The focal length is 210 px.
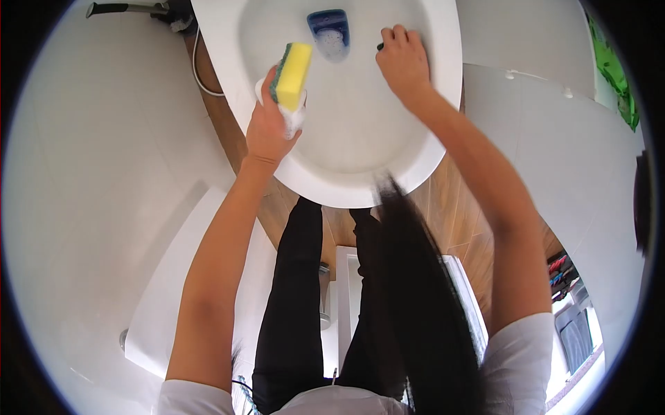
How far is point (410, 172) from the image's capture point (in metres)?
0.332

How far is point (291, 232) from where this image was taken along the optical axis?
1.867ft

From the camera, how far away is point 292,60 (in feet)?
0.608

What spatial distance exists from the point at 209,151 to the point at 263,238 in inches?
19.11

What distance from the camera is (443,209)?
2.797 feet

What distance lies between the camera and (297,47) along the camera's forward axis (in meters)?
0.185

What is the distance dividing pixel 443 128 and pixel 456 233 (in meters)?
0.929

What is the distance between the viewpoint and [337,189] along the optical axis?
0.364 meters

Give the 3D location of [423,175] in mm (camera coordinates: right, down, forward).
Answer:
(165, -49, 333)

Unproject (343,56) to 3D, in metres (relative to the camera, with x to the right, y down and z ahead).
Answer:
(0.036, -0.319, 0.376)

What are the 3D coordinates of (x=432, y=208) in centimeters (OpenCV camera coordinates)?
(46.4, 2.1, 85.2)

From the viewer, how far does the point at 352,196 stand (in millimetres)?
372

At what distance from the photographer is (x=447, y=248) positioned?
1001 mm

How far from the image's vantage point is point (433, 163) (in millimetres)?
322
